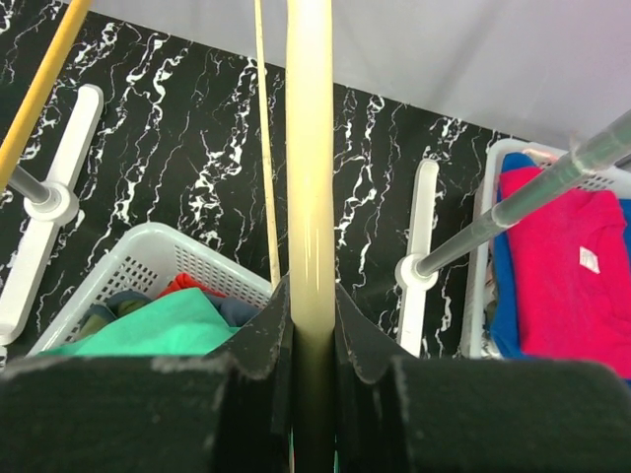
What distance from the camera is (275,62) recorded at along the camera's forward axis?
0.648 m

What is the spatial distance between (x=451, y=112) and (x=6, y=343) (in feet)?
2.407

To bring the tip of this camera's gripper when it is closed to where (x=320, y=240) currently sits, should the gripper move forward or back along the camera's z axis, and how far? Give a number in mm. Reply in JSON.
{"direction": "back", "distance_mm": 55}

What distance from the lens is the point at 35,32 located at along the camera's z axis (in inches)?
23.68

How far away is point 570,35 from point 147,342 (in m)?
0.616

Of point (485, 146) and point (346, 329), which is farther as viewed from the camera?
point (485, 146)

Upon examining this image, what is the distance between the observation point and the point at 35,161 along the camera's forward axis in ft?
1.798

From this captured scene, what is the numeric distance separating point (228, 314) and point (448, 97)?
495 millimetres

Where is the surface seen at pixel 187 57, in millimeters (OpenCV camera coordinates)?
(-217, -302, 631)

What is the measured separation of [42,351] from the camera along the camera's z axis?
0.386 m

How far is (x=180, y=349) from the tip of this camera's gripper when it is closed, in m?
0.273

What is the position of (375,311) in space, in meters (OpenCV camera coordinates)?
(0.082, 0.104, 0.566)

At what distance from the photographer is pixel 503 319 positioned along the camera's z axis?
442 millimetres

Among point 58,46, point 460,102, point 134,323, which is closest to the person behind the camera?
point 58,46

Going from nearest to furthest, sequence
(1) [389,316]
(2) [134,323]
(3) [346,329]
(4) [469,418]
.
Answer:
1. (4) [469,418]
2. (3) [346,329]
3. (2) [134,323]
4. (1) [389,316]

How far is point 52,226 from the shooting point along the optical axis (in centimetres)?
51.1

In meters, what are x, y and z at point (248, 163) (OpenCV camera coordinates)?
(-0.109, -0.120, 0.598)

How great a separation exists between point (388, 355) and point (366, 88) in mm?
653

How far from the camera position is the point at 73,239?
528 mm

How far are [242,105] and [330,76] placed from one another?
1.858 ft

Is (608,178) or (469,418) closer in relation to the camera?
(469,418)

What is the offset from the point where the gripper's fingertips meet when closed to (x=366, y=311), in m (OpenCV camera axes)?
(0.070, 0.085, 0.415)

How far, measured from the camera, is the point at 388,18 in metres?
0.520

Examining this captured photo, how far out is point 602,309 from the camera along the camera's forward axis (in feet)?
1.631

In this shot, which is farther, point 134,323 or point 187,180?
point 187,180

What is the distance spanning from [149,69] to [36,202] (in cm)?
27.4

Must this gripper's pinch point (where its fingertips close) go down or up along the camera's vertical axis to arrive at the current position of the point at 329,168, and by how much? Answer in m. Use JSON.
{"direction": "up", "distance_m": 0.037}
